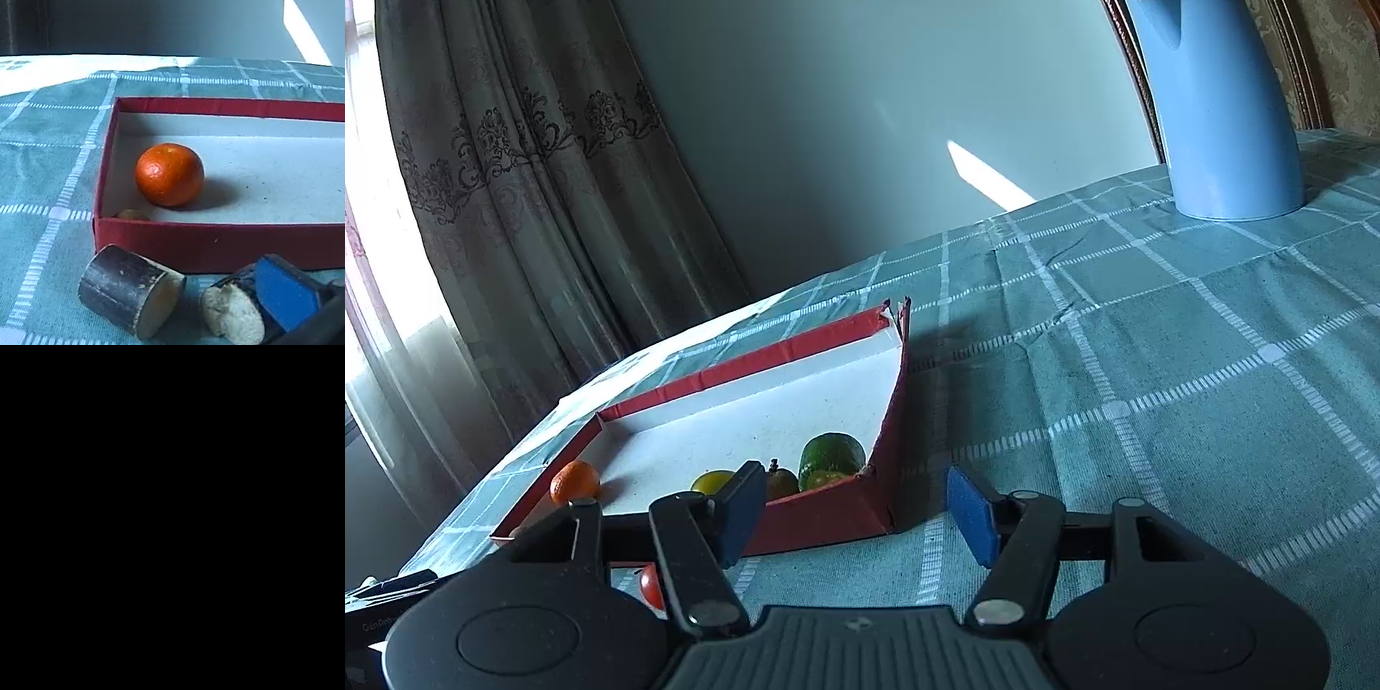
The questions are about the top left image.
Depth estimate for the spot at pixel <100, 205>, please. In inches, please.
8.5 in
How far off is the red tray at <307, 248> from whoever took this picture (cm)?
21.1 cm
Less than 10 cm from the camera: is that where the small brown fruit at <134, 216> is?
no
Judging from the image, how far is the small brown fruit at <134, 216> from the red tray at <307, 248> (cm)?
9.2 cm
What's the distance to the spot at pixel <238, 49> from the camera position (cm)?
119.7 cm
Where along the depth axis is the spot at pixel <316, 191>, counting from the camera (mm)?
299 mm
